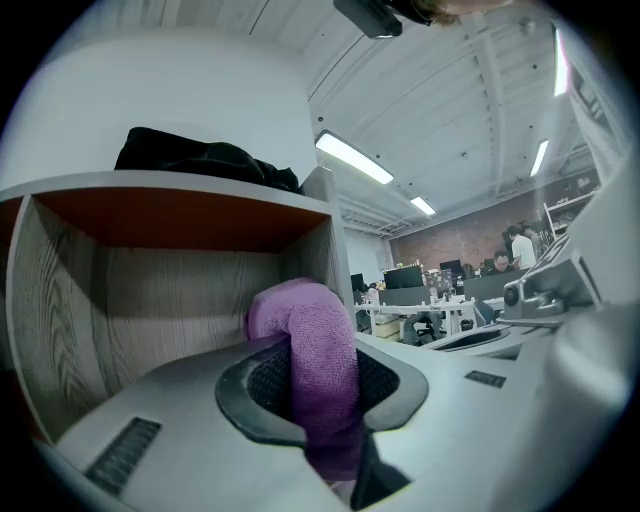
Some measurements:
- What's the range from the camera to the spot at <419, 179> in feet?
- approximately 8.0 feet
- What's the range from the camera to the cloth at pixel <312, 350> in feet?
- approximately 0.2 feet
- What's the range from the camera to the spot at <287, 268> in feet?
- approximately 0.7 feet
- What's the range from the camera to the spot at <415, 179> in feet?
- approximately 8.0 feet
